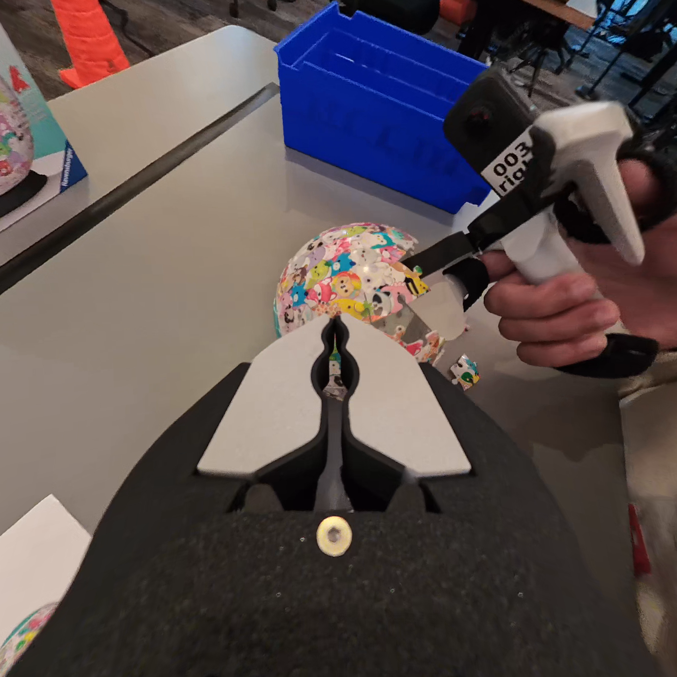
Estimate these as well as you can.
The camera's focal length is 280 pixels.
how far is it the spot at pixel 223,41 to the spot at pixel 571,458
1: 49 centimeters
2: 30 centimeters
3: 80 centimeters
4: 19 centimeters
3: 80 centimeters
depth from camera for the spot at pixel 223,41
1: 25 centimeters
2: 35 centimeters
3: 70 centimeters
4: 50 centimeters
4: 50 centimeters
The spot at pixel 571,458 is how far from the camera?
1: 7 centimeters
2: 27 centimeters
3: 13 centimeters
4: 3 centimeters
2: 27 centimeters
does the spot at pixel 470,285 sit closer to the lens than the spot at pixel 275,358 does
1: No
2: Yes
1: No
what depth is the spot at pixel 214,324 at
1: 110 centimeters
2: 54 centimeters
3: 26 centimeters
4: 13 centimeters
3: 26 centimeters
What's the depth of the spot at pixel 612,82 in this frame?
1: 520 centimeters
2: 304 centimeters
2: 304 centimeters
